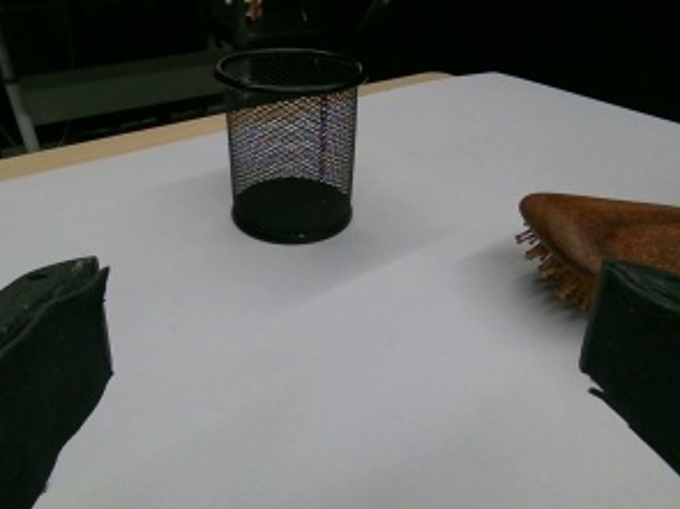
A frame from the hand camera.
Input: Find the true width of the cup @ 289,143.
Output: Maybe 2.9 inches.
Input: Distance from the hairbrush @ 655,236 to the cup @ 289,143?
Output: It comes to 7.6 inches.
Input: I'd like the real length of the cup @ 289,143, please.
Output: It's about 4.9 inches long.
